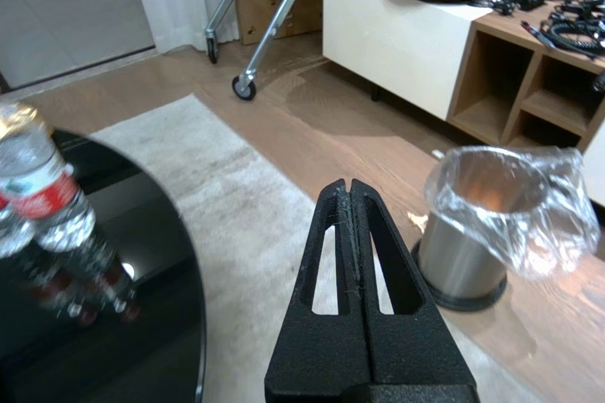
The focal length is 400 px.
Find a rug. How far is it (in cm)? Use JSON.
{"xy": [245, 209], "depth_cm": 114.7}
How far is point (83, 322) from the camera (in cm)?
40.9
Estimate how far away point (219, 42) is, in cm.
195.2
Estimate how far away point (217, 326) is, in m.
0.89
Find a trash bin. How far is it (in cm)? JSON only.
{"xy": [511, 219], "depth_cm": 68.3}
